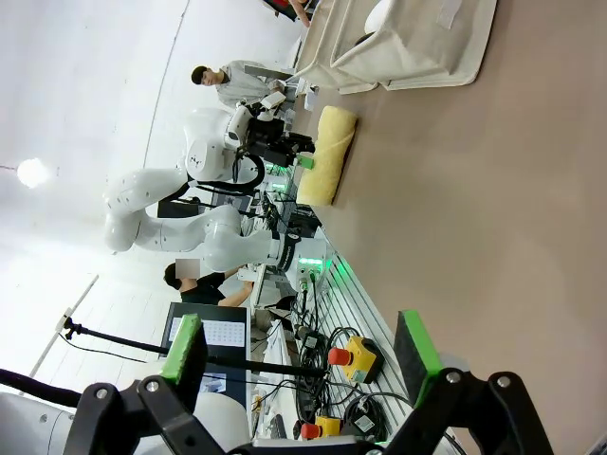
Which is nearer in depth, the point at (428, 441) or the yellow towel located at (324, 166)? point at (428, 441)
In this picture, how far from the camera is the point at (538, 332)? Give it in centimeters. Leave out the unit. 21.7
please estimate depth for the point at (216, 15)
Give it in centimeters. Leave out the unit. 378.2
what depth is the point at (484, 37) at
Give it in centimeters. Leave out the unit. 31.7
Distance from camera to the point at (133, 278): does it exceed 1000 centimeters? No.
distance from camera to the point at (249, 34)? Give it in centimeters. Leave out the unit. 401.6
